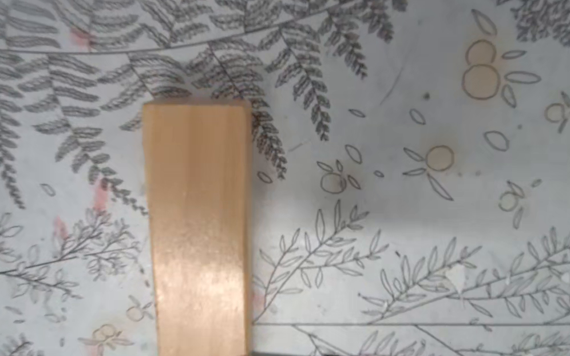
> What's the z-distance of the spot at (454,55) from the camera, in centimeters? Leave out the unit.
11.2
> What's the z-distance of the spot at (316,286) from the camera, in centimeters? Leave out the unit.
13.5
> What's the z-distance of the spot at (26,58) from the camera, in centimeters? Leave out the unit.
11.7
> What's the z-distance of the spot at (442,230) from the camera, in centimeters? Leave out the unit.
12.8
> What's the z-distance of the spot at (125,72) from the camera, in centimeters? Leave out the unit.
11.7
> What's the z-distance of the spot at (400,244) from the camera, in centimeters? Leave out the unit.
13.0
